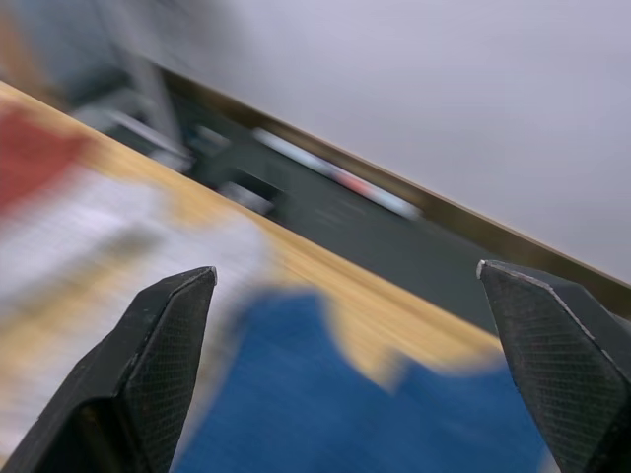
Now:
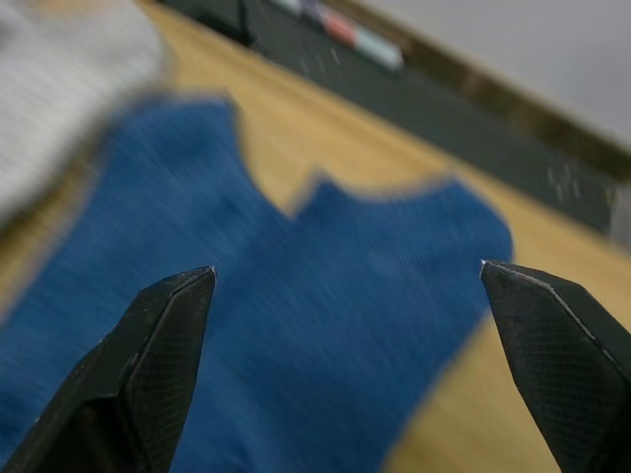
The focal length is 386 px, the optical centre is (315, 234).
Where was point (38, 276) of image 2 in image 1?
hidden
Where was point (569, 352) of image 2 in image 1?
on the gripper
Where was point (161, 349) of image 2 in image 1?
on the gripper
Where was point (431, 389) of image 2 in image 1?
out of view
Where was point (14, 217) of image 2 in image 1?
hidden
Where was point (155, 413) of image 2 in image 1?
on the gripper
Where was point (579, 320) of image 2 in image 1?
on the gripper
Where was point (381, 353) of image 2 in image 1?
out of view
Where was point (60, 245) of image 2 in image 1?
hidden
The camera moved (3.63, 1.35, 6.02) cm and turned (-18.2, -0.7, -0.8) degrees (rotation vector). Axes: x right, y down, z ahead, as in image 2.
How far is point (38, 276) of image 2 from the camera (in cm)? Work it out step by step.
In image 1: hidden, so can't triangulate
Depth ≈ 17.2 cm
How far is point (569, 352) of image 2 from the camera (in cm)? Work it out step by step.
In image 1: it moves with the camera, so can't triangulate
Depth ≈ 7.0 cm
